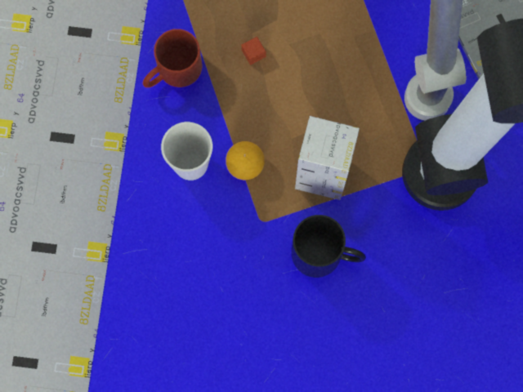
Question: Camera distance of the point at 176,153?
(A) 197 cm
(B) 287 cm
Answer: (A) 197 cm

Question: Along the viewing direction, how far away is the point at 343,182?
(A) 289 cm
(B) 185 cm
Answer: (B) 185 cm

Question: What's the straight distance from the block @ 253,51 over to the point at 6,9?
(A) 63 cm
(B) 96 cm
Answer: (B) 96 cm

